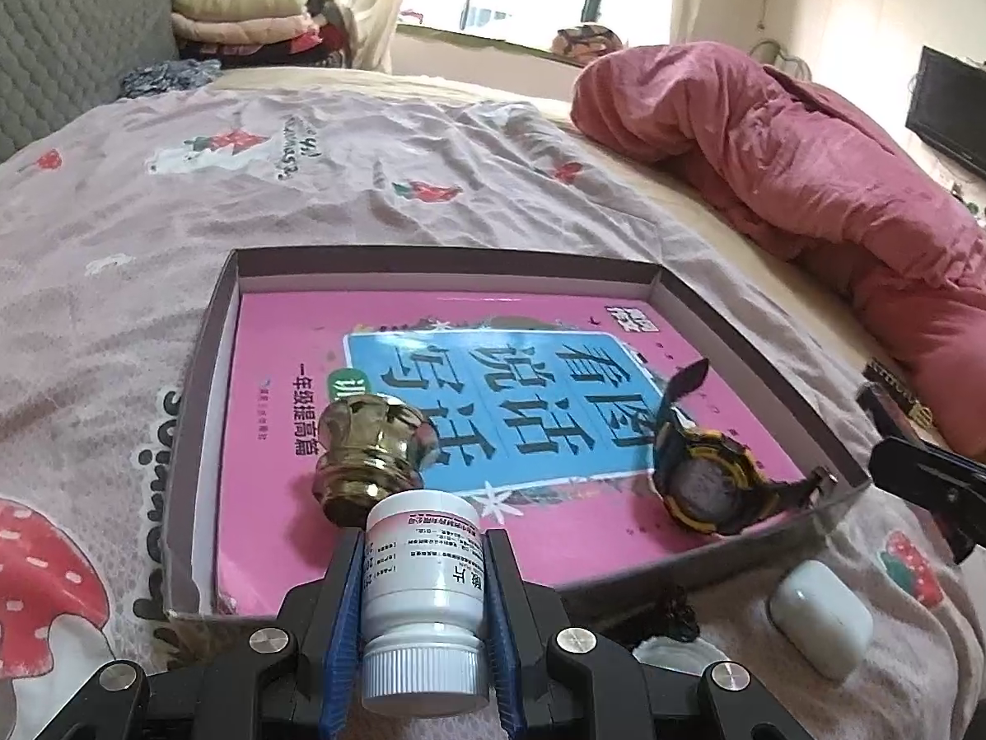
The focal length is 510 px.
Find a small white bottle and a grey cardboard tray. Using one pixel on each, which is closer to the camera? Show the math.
Small white bottle: at (425, 577), depth ≈ 9.7 cm
Grey cardboard tray: at (191, 514), depth ≈ 15.2 cm
Depths: 9.7 < 15.2
Closer: small white bottle
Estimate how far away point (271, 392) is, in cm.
22.6
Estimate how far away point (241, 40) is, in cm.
132.7
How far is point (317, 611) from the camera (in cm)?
8.7
